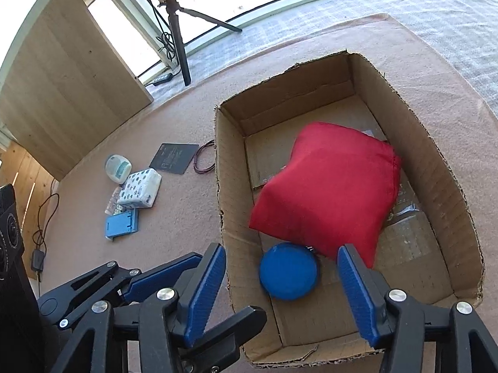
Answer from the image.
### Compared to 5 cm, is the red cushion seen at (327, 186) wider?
yes

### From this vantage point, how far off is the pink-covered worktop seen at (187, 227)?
27.5 cm

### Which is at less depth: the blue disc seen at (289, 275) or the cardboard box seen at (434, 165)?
the cardboard box

